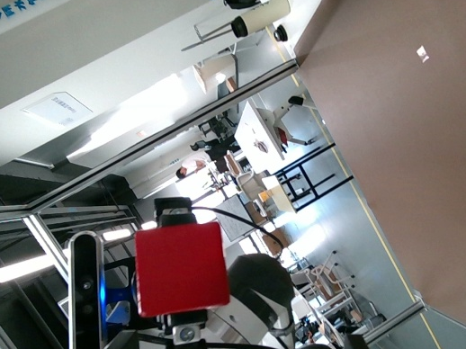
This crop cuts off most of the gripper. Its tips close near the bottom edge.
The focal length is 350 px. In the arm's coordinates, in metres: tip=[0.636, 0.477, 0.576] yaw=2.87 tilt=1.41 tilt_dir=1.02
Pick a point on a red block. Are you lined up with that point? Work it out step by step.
Red block: at (180, 270)
Going straight down, the gripper lands: right of the picture
Error right in the picture: about -0.058 m
Error up in the picture: about -0.076 m
Picture right, in the arm's axes = (cos(yaw), sin(yaw)) = (cos(2.87), sin(2.87)) = (-0.963, 0.268)
Picture up, in the arm's axes = (-sin(yaw), cos(yaw)) = (-0.268, -0.963)
Move = error right * picture right + error up * picture up = -0.058 * (-0.963, 0.268) + (-0.076) * (-0.268, -0.963) = (0.076, 0.058) m
Goal = tip + move = (0.636, 0.477) + (0.076, 0.058) = (0.712, 0.535) m
Distance to move = sqrt(0.076^2 + 0.058^2) = 0.096 m
Lined up (within 0.02 m)? 0.096 >= 0.02, so no
